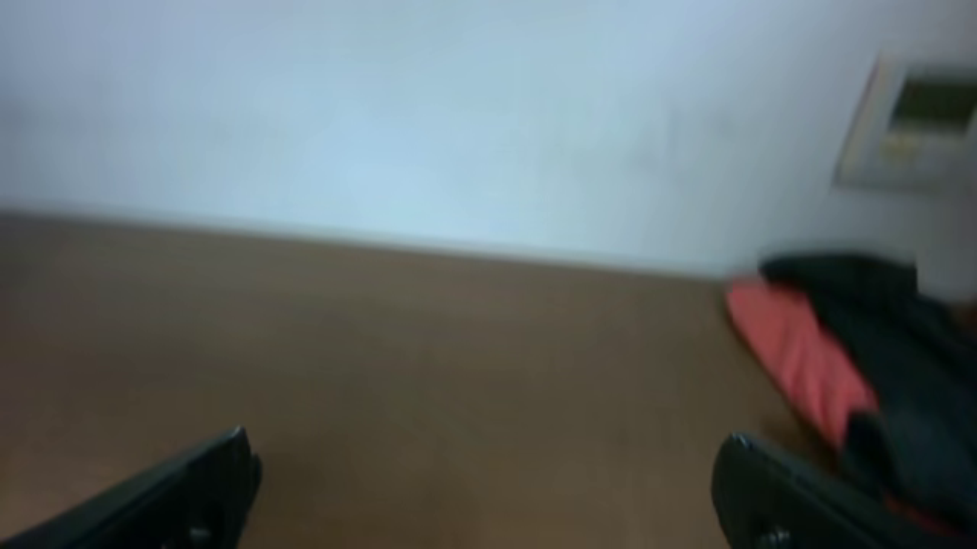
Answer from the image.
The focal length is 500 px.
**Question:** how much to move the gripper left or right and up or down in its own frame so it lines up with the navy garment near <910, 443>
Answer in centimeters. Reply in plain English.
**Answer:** Aligning the claw with the navy garment near <910, 443> in the tool frame takes 24.5 cm right and 13.6 cm down.

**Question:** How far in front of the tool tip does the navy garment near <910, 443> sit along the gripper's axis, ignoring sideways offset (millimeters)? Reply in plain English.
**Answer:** Only counting the approach direction, the navy garment near <910, 443> is forward of the fingertip plane by 147 mm.

